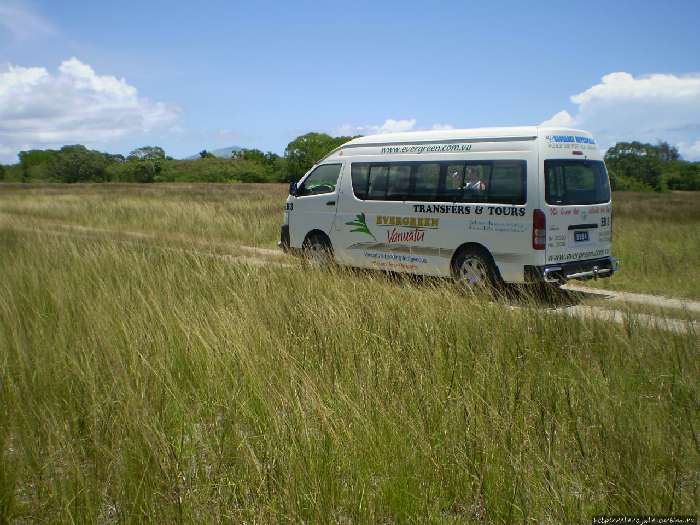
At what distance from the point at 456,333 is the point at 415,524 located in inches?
93.1

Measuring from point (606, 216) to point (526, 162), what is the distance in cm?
176

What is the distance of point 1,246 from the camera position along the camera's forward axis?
980 centimetres

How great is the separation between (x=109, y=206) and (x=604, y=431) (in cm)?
2440

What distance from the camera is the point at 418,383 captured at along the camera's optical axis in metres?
3.59

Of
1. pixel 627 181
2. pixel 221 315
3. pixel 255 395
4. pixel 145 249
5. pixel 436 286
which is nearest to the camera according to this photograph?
pixel 255 395

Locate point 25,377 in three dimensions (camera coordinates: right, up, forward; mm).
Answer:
(-2283, -810, 3701)

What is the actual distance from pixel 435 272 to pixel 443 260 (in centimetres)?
24

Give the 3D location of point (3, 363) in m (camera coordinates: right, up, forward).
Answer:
(-2.65, -0.77, 4.02)

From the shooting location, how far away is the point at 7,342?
4371 mm

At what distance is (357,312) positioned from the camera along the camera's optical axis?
203 inches

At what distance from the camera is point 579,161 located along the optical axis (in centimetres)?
772

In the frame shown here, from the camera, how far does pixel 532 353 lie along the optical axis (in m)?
4.28

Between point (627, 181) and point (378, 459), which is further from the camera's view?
point (627, 181)

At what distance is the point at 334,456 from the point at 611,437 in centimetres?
153

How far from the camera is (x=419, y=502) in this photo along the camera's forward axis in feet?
8.34

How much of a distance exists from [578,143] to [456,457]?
20.9ft

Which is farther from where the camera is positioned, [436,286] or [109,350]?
[436,286]

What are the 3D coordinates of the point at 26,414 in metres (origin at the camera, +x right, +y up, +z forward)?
(-2.01, -0.94, 3.27)

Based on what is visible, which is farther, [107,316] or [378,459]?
[107,316]

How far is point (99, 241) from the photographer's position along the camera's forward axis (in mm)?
10141

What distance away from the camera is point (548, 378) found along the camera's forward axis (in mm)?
3715

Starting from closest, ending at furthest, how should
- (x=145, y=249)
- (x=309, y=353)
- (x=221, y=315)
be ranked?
(x=309, y=353)
(x=221, y=315)
(x=145, y=249)
